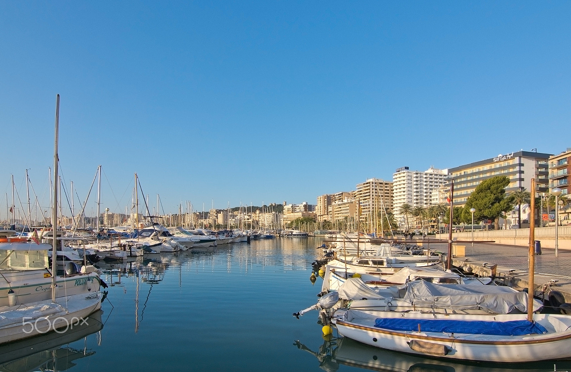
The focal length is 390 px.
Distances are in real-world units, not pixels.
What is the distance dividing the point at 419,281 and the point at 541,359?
5.62 metres

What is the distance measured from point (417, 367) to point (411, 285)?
476cm

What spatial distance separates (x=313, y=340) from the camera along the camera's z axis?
16.4m

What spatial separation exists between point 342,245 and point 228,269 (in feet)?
58.7

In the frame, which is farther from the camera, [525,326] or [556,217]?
[556,217]

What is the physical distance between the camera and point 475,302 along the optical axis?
16.2 m

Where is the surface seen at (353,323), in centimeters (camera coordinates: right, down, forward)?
(267, 539, 1507)

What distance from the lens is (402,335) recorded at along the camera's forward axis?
13922 mm

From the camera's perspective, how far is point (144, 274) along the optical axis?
3816 centimetres

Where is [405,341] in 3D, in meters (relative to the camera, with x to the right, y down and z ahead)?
(4.31, 5.58, 13.85)

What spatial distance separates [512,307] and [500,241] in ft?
155

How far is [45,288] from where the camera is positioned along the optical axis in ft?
62.3

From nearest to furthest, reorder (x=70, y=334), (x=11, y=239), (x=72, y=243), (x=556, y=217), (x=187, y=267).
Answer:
(x=70, y=334) < (x=11, y=239) < (x=556, y=217) < (x=187, y=267) < (x=72, y=243)

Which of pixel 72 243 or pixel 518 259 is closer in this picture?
pixel 518 259

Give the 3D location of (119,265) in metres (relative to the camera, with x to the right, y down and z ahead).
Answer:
(-20.22, 9.71, 46.94)

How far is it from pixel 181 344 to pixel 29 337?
6.07 meters

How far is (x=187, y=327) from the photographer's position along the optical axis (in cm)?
1803

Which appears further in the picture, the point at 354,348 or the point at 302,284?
the point at 302,284

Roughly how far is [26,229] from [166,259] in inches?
1437

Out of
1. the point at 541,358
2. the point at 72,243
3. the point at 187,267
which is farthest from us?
the point at 72,243

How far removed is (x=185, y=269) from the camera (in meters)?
41.8

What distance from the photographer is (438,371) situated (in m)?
13.0

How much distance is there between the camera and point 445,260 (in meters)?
37.7
